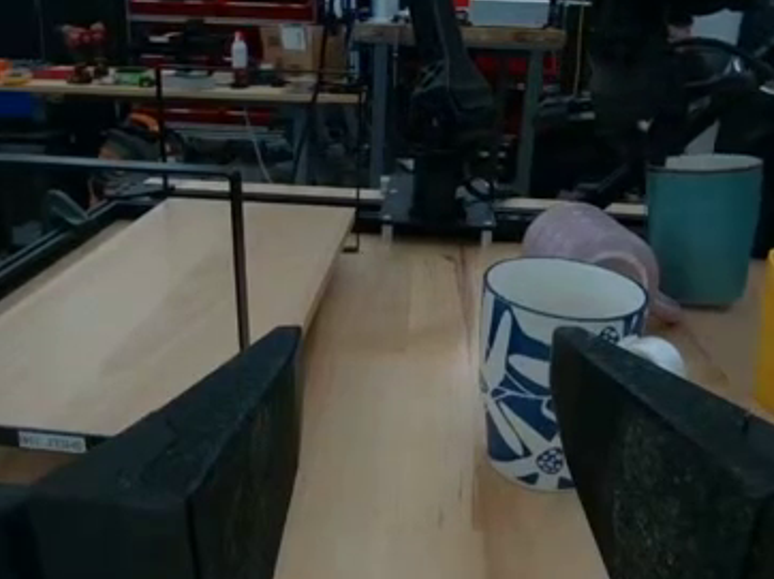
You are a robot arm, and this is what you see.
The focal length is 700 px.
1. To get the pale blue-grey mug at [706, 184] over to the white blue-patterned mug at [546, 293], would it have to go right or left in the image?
left
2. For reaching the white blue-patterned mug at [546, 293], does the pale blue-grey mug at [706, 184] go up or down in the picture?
down
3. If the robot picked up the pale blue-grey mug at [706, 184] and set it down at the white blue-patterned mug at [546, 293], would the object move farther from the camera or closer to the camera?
closer
